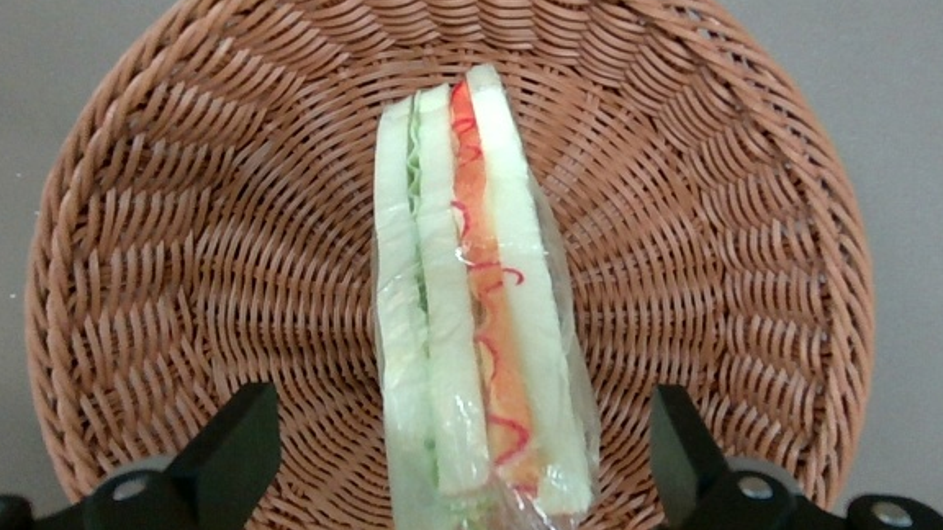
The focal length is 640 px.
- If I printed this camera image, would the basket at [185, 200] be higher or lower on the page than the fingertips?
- The basket at [185, 200] is higher in the camera image.
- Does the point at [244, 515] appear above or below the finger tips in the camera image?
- In the camera image, the point at [244, 515] is below the finger tips.
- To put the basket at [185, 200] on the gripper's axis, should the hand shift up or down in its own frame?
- Go up.
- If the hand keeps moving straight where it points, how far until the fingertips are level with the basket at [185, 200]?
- About 9.0 cm along the axis.
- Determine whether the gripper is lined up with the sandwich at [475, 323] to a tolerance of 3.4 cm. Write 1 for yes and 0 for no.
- 1
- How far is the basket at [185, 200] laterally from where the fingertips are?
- It's 11.6 cm left.
